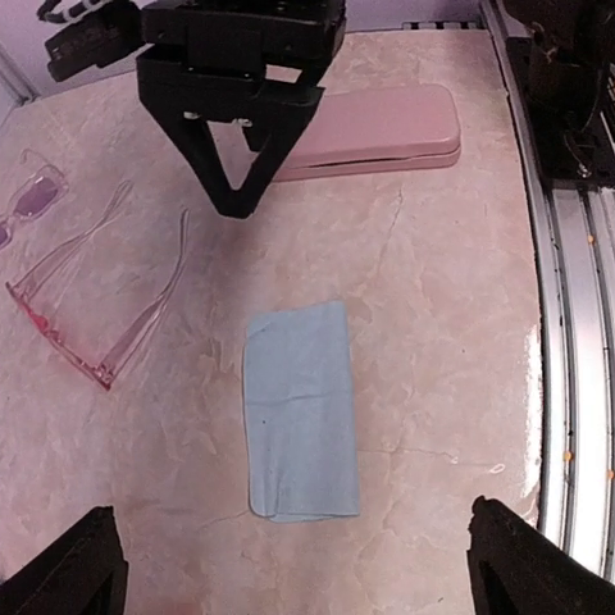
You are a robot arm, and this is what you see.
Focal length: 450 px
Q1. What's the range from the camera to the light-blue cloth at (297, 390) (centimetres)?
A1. Its depth is about 28.4 cm.

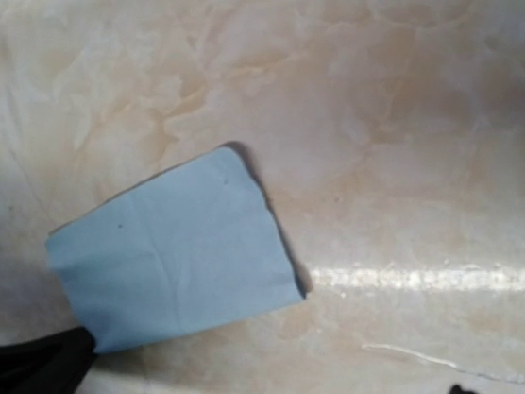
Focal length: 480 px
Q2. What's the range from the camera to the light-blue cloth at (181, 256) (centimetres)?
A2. Its depth is about 21.2 cm.

